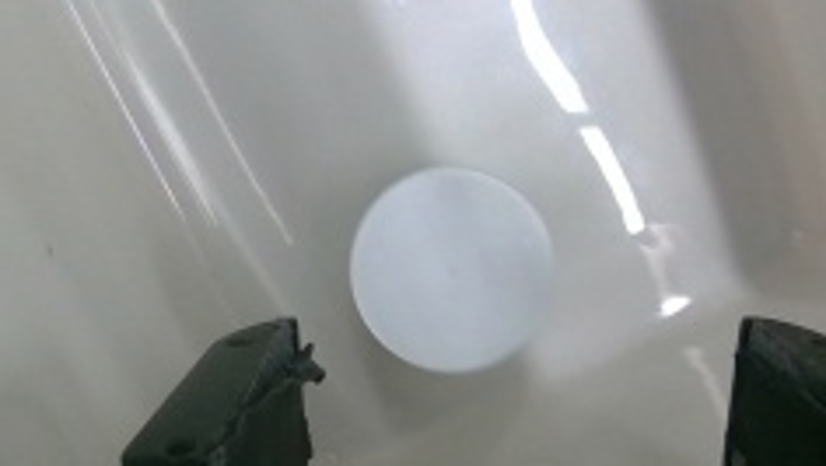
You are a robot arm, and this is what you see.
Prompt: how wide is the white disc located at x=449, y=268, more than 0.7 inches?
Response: Yes

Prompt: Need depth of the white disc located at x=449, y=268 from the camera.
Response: Around 5.7 inches

